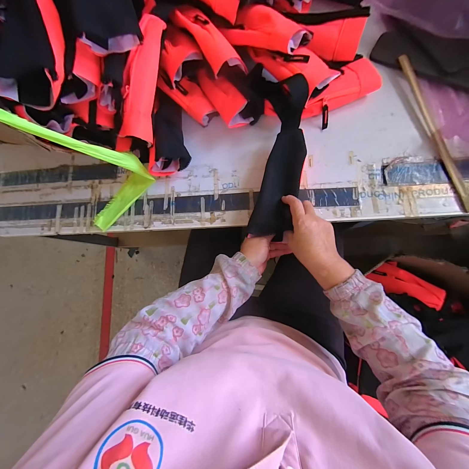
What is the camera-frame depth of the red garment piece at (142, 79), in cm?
41.6
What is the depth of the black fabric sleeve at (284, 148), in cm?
41.6
